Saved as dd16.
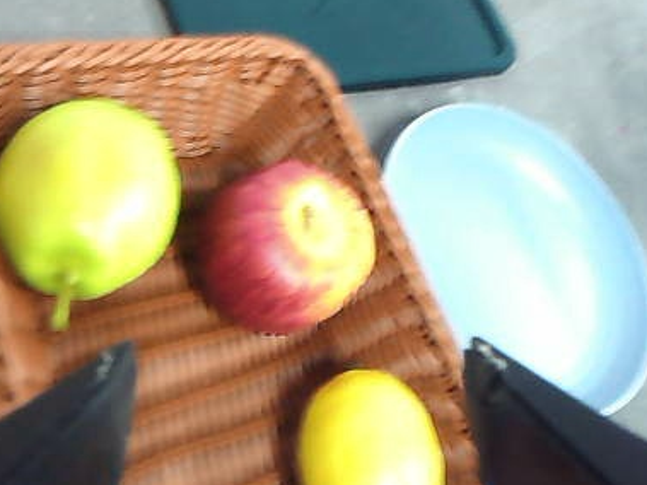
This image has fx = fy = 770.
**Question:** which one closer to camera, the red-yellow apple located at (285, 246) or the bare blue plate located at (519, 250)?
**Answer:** The red-yellow apple

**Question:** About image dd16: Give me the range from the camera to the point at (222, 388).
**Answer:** 342 millimeters

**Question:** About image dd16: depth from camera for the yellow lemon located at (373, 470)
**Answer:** 303 millimeters

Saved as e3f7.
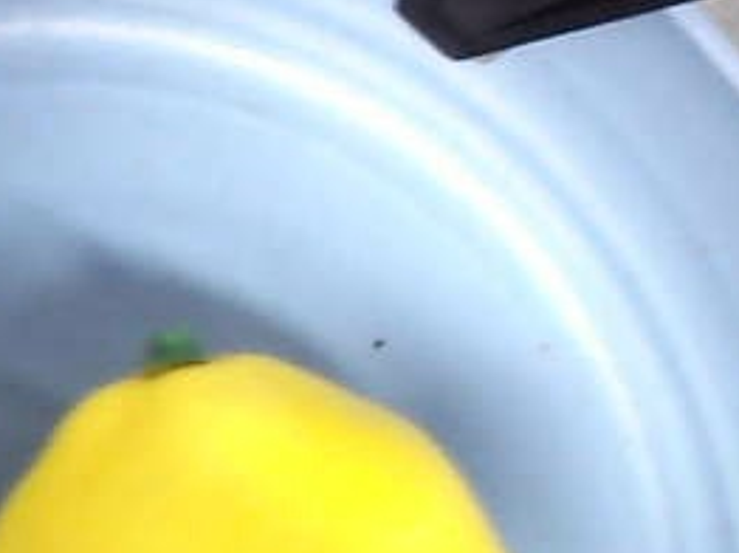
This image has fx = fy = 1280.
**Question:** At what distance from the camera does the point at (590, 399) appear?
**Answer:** 184 millimeters

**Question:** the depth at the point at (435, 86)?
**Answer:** 176 millimeters

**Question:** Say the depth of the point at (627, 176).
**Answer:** 177 millimeters

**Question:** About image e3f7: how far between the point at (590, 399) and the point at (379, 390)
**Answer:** 30 millimeters

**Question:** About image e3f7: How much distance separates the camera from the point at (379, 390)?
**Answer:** 182 millimeters

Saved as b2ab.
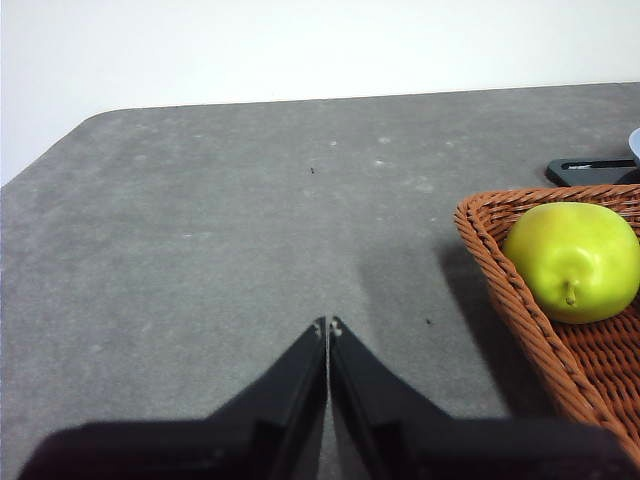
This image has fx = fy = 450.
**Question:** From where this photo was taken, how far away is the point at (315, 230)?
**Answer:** 402 millimeters

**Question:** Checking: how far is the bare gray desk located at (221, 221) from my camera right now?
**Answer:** 421 millimeters

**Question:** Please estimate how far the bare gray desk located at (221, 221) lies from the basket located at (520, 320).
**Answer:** 285 millimeters

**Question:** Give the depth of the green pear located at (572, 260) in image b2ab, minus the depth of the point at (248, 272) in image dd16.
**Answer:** -77 millimeters

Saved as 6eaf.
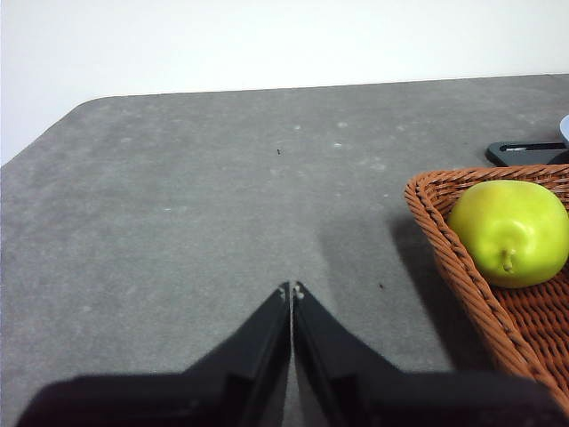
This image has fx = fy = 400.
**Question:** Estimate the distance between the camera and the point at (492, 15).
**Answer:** 684 millimeters

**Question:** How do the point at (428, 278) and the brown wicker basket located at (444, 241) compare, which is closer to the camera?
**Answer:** The brown wicker basket located at (444, 241)

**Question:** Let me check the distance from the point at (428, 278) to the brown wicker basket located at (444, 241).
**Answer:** 75 millimeters

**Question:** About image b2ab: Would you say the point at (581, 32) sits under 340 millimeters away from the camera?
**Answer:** No

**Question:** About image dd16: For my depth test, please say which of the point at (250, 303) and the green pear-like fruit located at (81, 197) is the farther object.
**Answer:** The point at (250, 303)

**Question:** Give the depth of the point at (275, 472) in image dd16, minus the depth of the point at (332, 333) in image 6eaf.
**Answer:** 247 millimeters

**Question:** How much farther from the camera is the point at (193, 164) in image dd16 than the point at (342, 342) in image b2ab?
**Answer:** 284 millimeters

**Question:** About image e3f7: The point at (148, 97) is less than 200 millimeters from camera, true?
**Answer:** Yes

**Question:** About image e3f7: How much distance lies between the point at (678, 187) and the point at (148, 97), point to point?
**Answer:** 71 millimeters

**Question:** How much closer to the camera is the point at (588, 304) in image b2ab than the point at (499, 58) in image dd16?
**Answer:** 323 millimeters

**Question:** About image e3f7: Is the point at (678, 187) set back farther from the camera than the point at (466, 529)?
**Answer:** Yes

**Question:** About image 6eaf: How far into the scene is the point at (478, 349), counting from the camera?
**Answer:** 253 millimeters

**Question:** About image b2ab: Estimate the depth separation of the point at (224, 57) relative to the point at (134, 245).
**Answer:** 292 millimeters

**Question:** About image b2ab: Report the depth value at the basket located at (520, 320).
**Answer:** 215 millimeters

